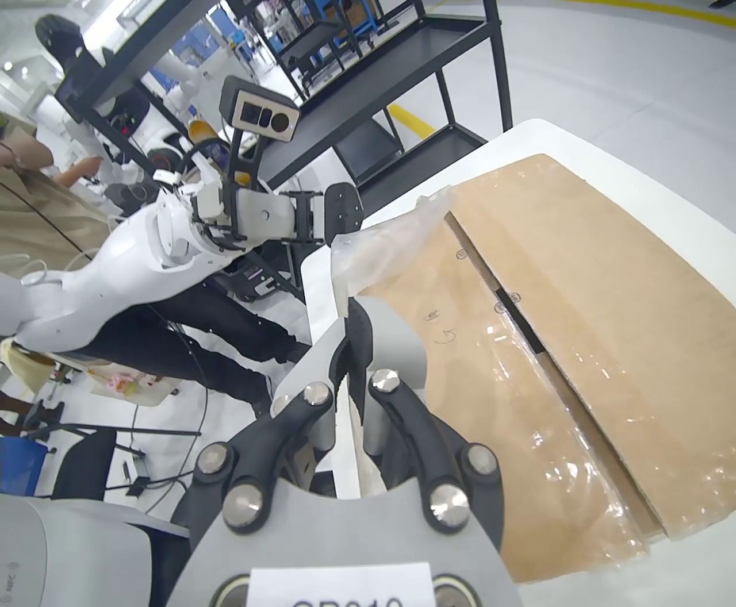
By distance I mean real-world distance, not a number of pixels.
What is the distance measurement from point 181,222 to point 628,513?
0.439 metres

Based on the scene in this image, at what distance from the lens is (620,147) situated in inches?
42.02

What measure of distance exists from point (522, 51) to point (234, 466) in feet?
8.787

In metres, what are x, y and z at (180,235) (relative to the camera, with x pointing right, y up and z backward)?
(-0.213, 0.080, -0.318)

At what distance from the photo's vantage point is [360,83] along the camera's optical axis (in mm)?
704

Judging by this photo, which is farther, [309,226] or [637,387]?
[309,226]

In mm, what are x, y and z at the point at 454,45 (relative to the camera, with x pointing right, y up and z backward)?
(202, 564, -560)

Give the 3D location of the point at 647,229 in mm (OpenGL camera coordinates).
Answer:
(221, 59, -199)

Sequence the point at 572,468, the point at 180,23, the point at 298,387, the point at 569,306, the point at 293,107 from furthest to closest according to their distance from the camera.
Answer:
the point at 180,23, the point at 293,107, the point at 569,306, the point at 572,468, the point at 298,387

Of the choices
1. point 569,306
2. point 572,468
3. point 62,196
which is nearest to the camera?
point 572,468

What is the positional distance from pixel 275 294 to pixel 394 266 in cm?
133.1

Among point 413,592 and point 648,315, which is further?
point 648,315

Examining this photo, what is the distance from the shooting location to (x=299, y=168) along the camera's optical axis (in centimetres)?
62.8

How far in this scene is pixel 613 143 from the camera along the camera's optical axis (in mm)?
1088

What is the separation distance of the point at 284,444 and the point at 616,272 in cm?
24.9

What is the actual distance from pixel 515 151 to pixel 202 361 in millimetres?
1040

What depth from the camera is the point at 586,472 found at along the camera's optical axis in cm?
14.7

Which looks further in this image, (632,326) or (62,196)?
(62,196)

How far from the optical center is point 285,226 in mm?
263

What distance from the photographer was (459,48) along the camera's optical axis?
56.1 centimetres

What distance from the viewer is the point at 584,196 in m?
0.236

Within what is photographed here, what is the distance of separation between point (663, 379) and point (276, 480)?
0.218 m

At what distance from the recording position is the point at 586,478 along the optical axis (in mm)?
146
